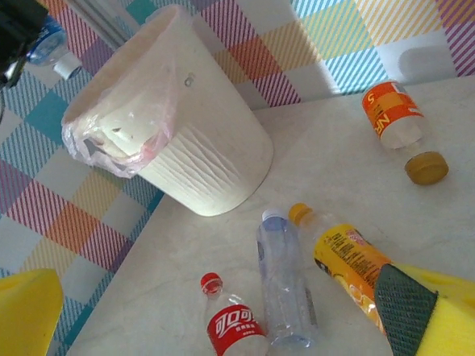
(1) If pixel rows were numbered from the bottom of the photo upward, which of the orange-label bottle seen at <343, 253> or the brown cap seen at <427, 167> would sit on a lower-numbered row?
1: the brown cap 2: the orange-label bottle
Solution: 2: the orange-label bottle
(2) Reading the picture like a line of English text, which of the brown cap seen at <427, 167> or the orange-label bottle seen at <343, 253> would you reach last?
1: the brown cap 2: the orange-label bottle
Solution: 1: the brown cap
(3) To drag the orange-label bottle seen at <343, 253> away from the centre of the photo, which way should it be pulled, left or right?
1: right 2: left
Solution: 1: right
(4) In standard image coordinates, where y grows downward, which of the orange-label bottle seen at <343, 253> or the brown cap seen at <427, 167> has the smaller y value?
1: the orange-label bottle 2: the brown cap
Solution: 2: the brown cap
